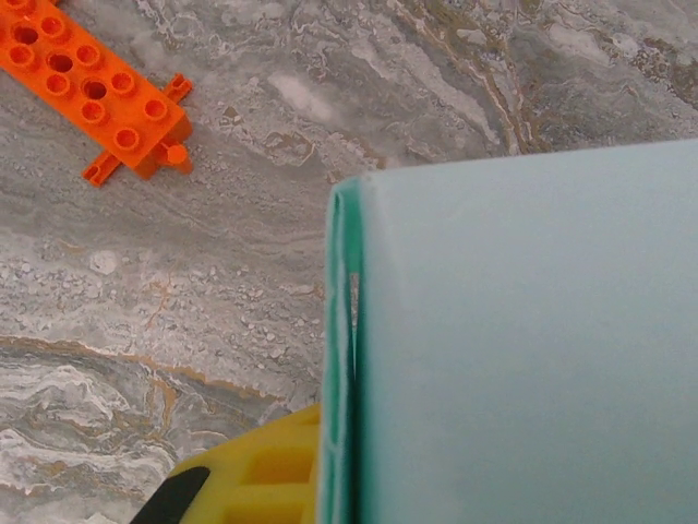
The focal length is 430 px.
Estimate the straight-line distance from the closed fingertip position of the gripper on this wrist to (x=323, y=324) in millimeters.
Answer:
103

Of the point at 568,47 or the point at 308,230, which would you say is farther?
the point at 568,47

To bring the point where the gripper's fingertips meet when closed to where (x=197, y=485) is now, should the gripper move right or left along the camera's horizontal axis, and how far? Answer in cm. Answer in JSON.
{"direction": "left", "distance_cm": 2.3}

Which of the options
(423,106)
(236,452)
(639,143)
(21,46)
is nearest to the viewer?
(236,452)

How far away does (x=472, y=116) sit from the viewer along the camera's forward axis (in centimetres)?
21.8

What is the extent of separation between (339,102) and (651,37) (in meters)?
0.190

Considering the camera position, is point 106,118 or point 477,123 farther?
point 477,123

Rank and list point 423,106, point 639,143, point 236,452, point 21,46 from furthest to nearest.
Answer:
point 639,143
point 423,106
point 21,46
point 236,452

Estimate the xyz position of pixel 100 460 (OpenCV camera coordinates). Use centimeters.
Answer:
(-10.4, 8.1, 17.3)

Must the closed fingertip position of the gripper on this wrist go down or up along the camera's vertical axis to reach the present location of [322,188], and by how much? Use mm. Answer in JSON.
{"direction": "up", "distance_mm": 70}

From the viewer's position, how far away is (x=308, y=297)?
0.640 feet

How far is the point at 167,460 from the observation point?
178 millimetres

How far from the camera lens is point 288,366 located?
191 mm

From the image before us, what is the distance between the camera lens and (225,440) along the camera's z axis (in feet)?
0.601

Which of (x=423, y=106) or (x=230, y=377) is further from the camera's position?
(x=423, y=106)

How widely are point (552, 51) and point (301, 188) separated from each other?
0.518 feet

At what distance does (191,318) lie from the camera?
18.5cm

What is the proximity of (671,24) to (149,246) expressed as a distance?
310 mm

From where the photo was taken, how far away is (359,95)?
0.207 meters

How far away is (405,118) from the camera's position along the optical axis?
211 millimetres

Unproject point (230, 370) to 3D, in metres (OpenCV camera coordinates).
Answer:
(-0.054, 0.047, 0.186)

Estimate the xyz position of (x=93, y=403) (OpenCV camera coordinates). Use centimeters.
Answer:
(-10.8, 5.8, 17.5)

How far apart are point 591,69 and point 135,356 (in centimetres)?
27.3

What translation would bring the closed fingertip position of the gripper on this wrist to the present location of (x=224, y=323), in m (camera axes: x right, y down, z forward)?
(-0.058, -0.008, 0.094)

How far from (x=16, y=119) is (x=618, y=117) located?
11.62 inches

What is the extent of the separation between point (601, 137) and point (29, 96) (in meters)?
0.278

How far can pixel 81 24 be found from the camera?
0.610ft
